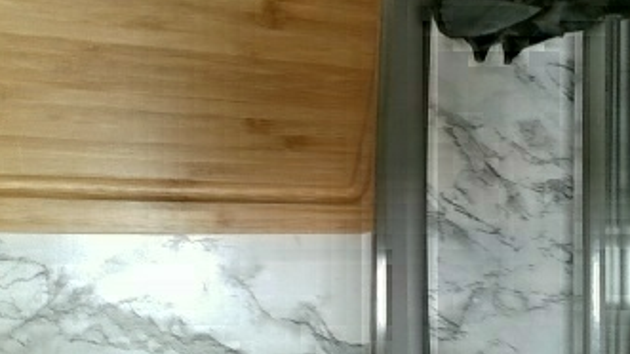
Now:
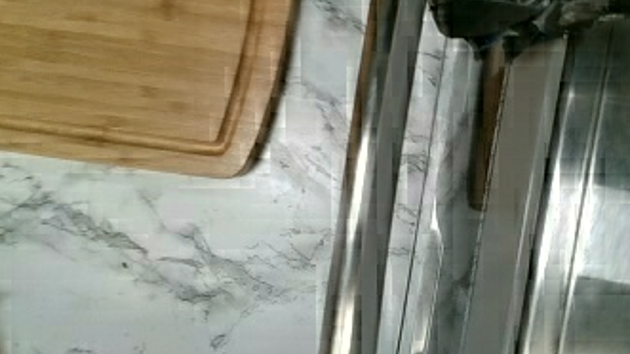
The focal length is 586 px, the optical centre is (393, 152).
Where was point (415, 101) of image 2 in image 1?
[553, 119]
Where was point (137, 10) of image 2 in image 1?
[230, 14]
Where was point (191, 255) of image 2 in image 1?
[307, 348]
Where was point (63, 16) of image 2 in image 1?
[115, 21]
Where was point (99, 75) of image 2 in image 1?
[178, 105]
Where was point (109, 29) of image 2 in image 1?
[189, 40]
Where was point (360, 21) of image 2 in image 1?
hidden
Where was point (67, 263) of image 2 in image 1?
out of view
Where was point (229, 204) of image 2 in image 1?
[353, 269]
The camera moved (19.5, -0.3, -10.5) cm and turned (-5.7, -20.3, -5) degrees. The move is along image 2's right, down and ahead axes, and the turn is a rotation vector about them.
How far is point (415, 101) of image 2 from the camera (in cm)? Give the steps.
In image 1: (553, 119)
Lens distortion: small
With the camera's turn undone = (553, 119) rotated by (5.7, 20.3, 5) degrees = (821, 75)
Parallax in x = 821 - 415 = 406 px
Pixels from centre = 821 - 393 = 428 px
Depth = (focal length * move right - pixels from centre * move ahead) / parallax = (586 * 19.5 - 428 * (-10.5)) / 406 = (11427 - (-4494)) / 406 = 15921 / 406 = 39.2 cm
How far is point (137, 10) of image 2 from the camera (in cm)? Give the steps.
In image 1: (230, 14)
Lens distortion: small
With the camera's turn undone = (230, 14) rotated by (5.7, 20.3, 5) degrees = (455, -49)
Parallax in x = 455 - 137 = 318 px
Pixels from centre = 455 - 393 = 62 px
Depth = (focal length * move right - pixels from centre * move ahead) / parallax = (586 * 19.5 - 62 * (-10.5)) / 318 = (11427 - (-651)) / 318 = 12078 / 318 = 38.0 cm
